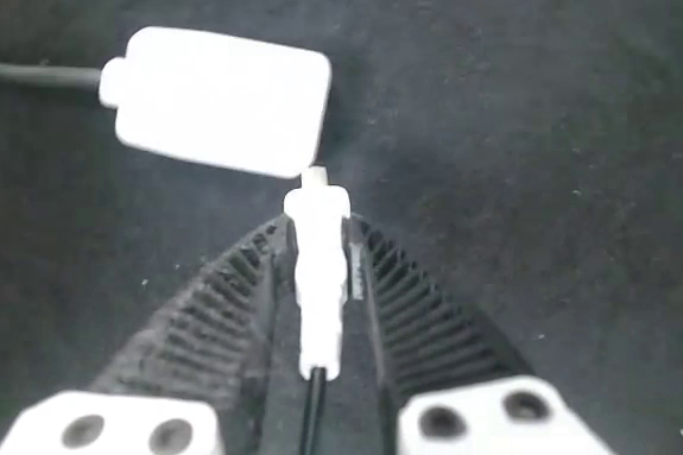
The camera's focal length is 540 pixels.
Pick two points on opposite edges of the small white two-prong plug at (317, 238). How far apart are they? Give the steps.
Physical size: about 4.8 cm
Edge pixels: (317, 168), (317, 367)
Apparent size = 367 - 168 = 199 px
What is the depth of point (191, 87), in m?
0.133
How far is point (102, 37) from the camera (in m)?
0.148
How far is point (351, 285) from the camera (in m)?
0.121
